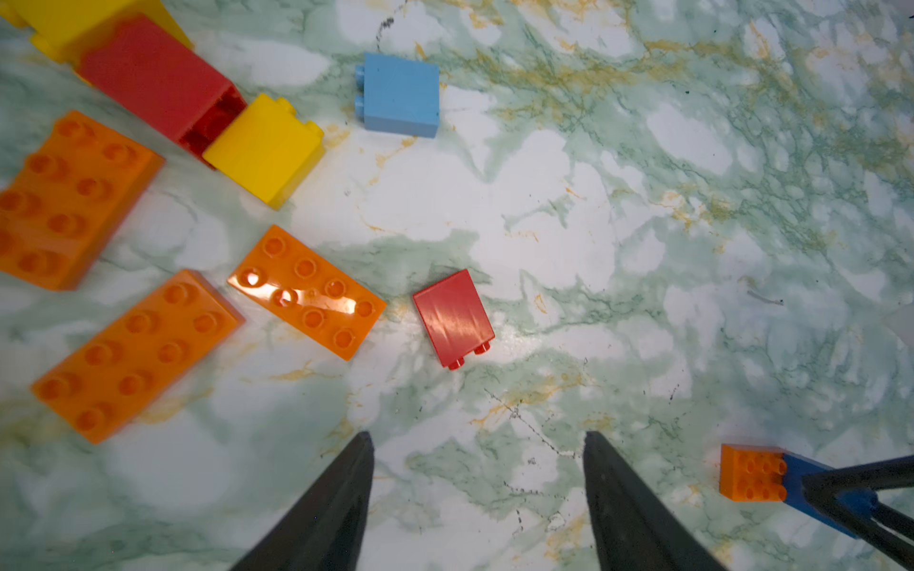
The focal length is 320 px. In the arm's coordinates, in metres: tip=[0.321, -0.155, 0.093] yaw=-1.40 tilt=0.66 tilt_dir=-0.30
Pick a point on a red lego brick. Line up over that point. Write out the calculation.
Red lego brick: pixel (452, 312)
Where the gripper would land: (421, 384)
Gap right in the image ≈ 0.013 m
Gap up in the image ≈ 0.036 m
Image right, in the arm's axes = (cos(yaw), sin(yaw)) = (cos(-1.40), sin(-1.40)) = (0.170, -0.985)
Image up, in the arm's axes = (-sin(yaw), cos(yaw)) = (0.985, 0.170)
Move = gap right × image right + gap up × image up = 0.013 × (0.170, -0.985) + 0.036 × (0.985, 0.170) = (0.038, -0.007) m
Target = tip + move = (0.321, -0.155) + (0.038, -0.007) = (0.359, -0.162) m
Length of the move = √(0.038² + (-0.007)²) = 0.039 m
Lined up already (within 0.02 m)? 0.039 ≥ 0.02, so no
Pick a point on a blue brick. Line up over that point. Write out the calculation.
Blue brick: pixel (398, 103)
Where the gripper would land: (421, 384)
Gap right in the image ≈ -0.017 m
Gap up in the image ≈ 0.137 m
Image right, in the arm's axes = (cos(yaw), sin(yaw)) = (cos(-1.40), sin(-1.40)) = (0.170, -0.985)
Image up, in the arm's axes = (-sin(yaw), cos(yaw)) = (0.985, 0.170)
Move = gap right × image right + gap up × image up = -0.017 × (0.170, -0.985) + 0.137 × (0.985, 0.170) = (0.132, 0.040) m
Target = tip + move = (0.321, -0.155) + (0.132, 0.040) = (0.453, -0.115) m
Length of the move = √(0.132² + 0.040²) = 0.138 m
Lined up already (within 0.02 m)? 0.138 ≥ 0.02, so no
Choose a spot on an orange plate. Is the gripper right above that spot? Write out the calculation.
Orange plate: pixel (112, 377)
Where the gripper would land: (421, 384)
Gap right in the image ≈ -0.127 m
Gap up in the image ≈ 0.013 m
Image right, in the arm's axes = (cos(yaw), sin(yaw)) = (cos(-1.40), sin(-1.40)) = (0.170, -0.985)
Image up, in the arm's axes = (-sin(yaw), cos(yaw)) = (0.985, 0.170)
Move = gap right × image right + gap up × image up = -0.127 × (0.170, -0.985) + 0.013 × (0.985, 0.170) = (-0.009, 0.127) m
Target = tip + move = (0.321, -0.155) + (-0.009, 0.127) = (0.312, -0.028) m
Length of the move = √((-0.009)² + 0.127²) = 0.127 m
Lined up (within 0.02 m)? 0.127 ≥ 0.02, so no
